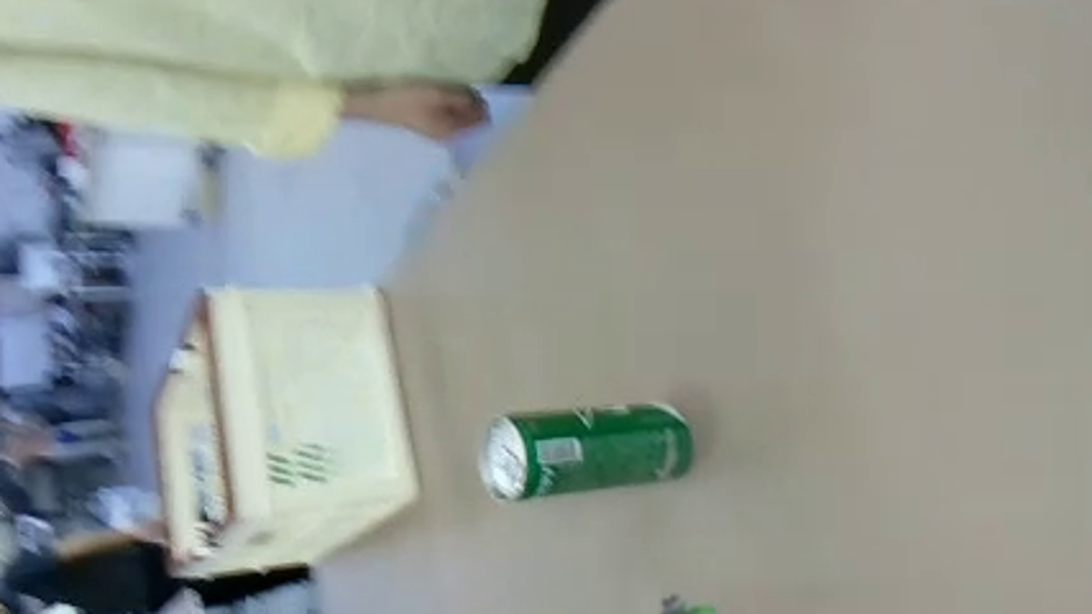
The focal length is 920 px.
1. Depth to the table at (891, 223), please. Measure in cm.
roughly 43.3 cm
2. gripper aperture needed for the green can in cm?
roughly 4.8 cm
